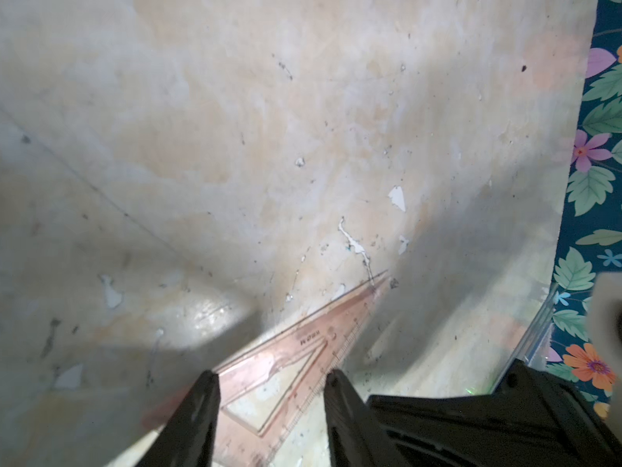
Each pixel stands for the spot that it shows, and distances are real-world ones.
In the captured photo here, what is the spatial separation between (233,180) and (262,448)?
4.61 inches

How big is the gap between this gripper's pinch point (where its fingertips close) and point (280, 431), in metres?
0.052

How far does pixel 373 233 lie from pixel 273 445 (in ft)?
0.372

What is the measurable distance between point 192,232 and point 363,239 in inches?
3.67

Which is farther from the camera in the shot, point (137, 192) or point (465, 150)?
point (465, 150)

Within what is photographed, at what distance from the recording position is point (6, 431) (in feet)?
0.189

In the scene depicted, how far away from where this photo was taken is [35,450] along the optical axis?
0.062 meters

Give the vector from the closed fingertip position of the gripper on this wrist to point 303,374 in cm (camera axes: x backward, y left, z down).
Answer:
(-3.8, -0.9, 1.6)

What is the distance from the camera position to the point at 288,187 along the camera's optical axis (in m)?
0.108

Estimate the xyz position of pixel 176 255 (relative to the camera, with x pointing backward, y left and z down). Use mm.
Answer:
(-81, 45, 7)

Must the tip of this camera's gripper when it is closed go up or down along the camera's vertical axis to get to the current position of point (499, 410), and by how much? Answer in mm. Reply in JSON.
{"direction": "down", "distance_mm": 24}

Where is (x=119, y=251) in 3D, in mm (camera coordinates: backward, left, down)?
(-70, 57, 5)

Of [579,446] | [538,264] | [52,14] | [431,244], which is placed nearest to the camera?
[52,14]

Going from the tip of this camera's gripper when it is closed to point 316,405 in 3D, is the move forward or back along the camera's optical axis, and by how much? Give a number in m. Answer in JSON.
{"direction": "forward", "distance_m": 0.049}

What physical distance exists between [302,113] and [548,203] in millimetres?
476

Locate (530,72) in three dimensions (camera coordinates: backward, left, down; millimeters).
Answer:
(-282, -205, -143)

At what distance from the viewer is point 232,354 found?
10.2 cm

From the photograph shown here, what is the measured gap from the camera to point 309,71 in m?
0.106

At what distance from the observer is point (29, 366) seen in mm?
59

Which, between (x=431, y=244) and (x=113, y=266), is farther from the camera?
(x=431, y=244)

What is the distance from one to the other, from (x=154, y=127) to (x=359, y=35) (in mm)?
99

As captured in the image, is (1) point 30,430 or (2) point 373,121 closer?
(1) point 30,430

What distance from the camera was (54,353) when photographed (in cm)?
6.2

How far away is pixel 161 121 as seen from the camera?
7.3 centimetres

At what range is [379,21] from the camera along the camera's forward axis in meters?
0.129

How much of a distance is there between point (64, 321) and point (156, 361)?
3.0cm

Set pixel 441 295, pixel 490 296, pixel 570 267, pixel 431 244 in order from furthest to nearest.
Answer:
pixel 570 267, pixel 490 296, pixel 441 295, pixel 431 244
